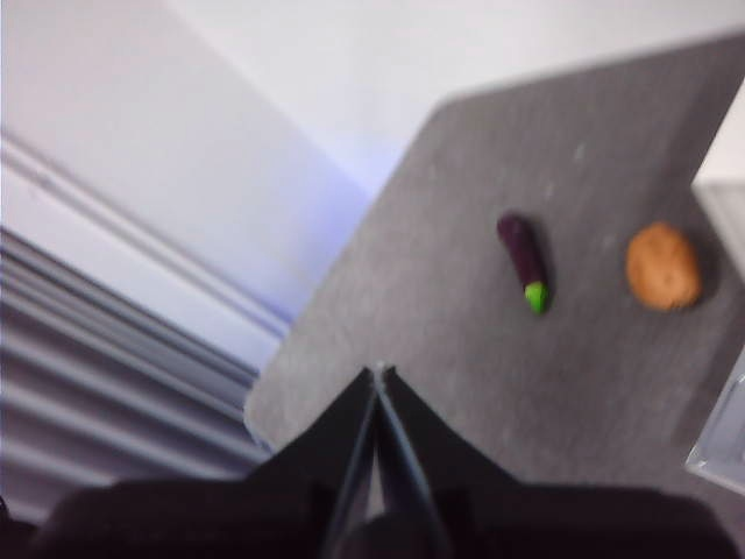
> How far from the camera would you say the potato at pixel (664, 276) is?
About 505 mm from the camera.
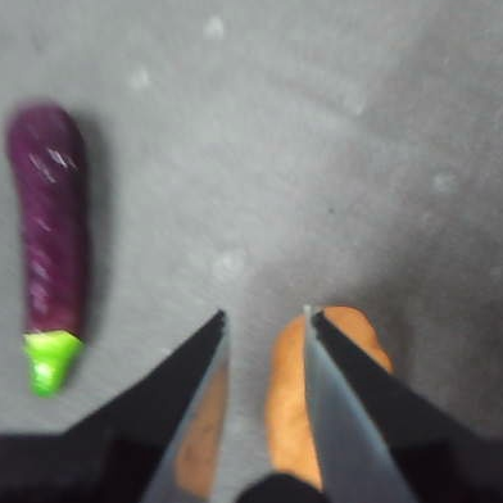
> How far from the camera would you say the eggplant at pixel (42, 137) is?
About 330 mm from the camera.
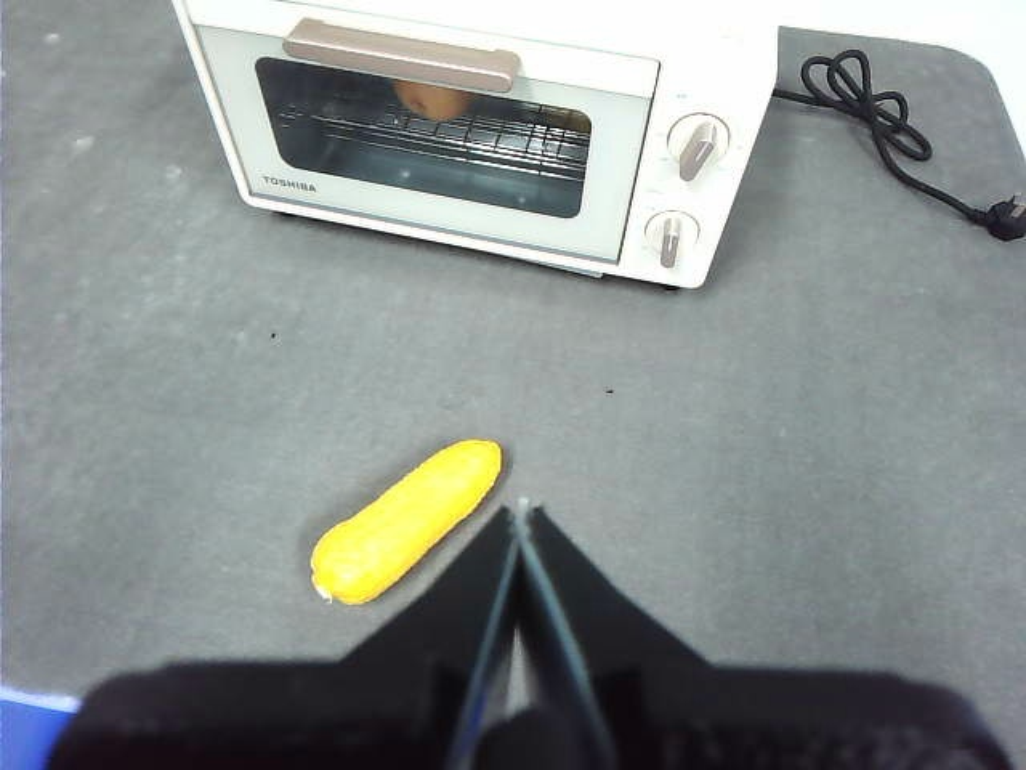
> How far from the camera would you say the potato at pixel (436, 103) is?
About 470 mm from the camera.
